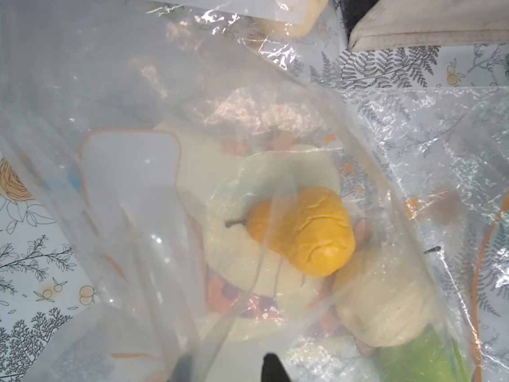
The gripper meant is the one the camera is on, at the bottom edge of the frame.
The yellow fruit at x=310, y=232 lies roughly 0.14 m from the fingertips.
